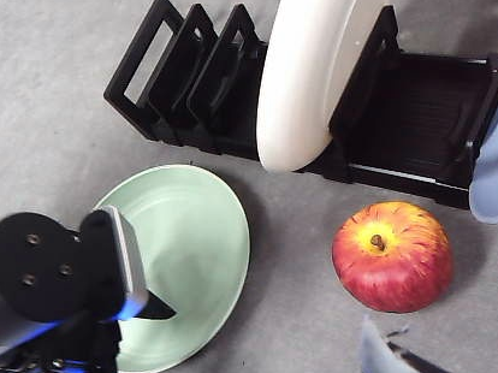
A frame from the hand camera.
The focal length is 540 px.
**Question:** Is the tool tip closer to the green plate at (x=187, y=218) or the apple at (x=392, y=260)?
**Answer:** the apple

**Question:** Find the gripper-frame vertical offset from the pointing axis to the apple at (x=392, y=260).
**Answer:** down by 6.1 cm

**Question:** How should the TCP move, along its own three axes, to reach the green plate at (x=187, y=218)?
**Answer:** right by 0.8 cm, then down by 9.4 cm, then forward by 37.4 cm

